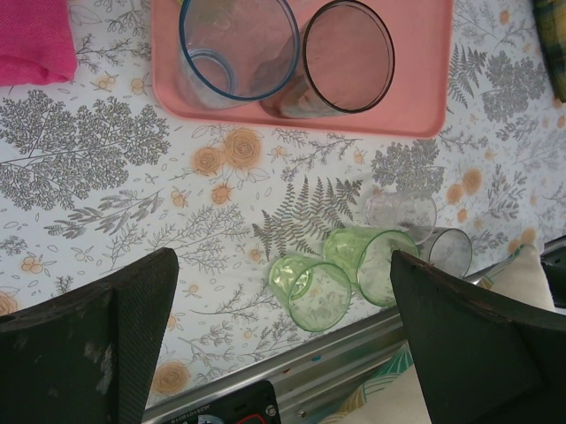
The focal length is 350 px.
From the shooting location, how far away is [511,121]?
0.549m

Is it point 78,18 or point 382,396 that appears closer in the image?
point 78,18

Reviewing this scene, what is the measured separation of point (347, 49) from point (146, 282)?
0.264 m

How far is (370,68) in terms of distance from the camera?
0.954 feet

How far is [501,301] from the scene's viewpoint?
87mm

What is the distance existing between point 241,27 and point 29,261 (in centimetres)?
28.3

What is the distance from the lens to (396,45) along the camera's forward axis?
0.443 meters

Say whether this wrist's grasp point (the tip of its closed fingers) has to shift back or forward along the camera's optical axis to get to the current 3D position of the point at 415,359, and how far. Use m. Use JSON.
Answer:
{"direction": "back", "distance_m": 0.030}

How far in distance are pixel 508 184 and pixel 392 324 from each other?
0.305 meters

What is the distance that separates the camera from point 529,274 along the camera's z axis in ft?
1.498

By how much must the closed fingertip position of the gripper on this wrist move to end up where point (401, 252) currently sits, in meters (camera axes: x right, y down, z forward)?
(0.047, -0.003, -0.011)

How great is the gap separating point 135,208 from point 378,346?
1.243ft

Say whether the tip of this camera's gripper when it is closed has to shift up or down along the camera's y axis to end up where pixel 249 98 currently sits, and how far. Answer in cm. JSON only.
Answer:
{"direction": "up", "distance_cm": 9.7}

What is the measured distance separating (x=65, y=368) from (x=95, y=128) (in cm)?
30.4

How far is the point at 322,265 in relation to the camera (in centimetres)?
37.8

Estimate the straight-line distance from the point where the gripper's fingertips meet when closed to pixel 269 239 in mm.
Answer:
260

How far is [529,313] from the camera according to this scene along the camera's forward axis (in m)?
0.079

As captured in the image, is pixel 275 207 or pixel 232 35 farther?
pixel 275 207

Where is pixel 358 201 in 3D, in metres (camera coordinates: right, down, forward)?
(0.103, -0.014, 0.452)

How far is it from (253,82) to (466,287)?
26.6cm

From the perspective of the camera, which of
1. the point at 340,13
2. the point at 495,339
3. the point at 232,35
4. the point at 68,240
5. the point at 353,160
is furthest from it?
the point at 353,160

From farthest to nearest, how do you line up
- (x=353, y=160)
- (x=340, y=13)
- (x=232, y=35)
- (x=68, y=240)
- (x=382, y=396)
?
(x=353, y=160) → (x=382, y=396) → (x=68, y=240) → (x=232, y=35) → (x=340, y=13)

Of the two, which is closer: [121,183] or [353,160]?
[121,183]

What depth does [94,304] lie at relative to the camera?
0.086 m

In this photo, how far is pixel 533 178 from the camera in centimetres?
58.7

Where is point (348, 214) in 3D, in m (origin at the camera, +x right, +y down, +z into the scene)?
(0.089, 0.002, 0.447)

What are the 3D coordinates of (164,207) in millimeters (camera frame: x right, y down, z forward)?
(-120, -6, 358)
